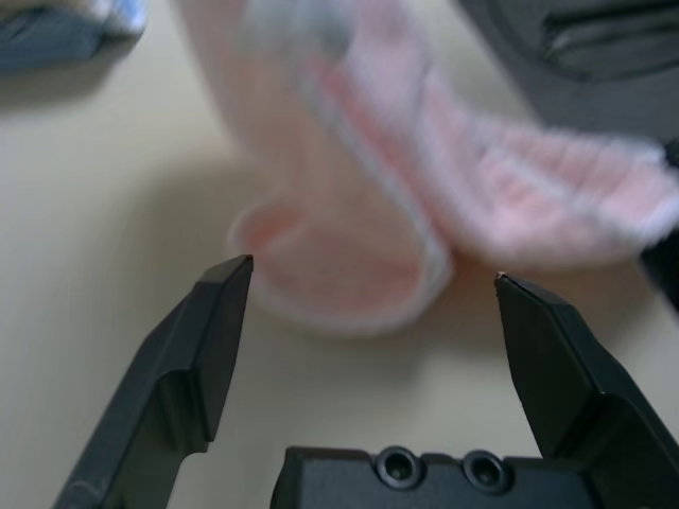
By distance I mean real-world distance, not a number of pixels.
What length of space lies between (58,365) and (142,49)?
25.4 cm

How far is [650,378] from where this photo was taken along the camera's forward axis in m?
0.17

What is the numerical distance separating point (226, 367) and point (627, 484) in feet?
0.28

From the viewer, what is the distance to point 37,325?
0.19 metres

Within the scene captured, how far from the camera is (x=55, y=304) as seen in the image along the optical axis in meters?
0.20

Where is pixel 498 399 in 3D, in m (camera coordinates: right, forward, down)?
(0.065, 0.172, 0.059)

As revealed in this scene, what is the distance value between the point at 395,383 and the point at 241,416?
0.07 meters

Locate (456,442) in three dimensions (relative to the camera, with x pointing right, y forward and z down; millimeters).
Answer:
(46, 163, 73)

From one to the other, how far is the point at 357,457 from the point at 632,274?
0.20 m

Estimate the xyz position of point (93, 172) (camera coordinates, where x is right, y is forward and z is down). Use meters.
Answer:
(-0.151, 0.256, -0.052)

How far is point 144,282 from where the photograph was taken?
20.9cm

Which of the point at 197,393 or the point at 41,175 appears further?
the point at 41,175

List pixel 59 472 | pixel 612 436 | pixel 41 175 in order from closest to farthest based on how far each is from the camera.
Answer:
pixel 612 436 → pixel 59 472 → pixel 41 175

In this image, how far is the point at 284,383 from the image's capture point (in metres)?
0.18

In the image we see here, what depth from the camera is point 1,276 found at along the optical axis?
210mm

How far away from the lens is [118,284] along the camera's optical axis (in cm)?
20.9

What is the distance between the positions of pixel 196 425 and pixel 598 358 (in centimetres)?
8.2

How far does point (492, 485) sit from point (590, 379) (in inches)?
1.27

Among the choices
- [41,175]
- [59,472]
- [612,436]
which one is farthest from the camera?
[41,175]

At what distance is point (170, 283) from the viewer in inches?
8.21

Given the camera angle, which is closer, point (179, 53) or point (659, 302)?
point (659, 302)

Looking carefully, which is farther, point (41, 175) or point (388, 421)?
point (41, 175)

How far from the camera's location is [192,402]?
0.08 metres
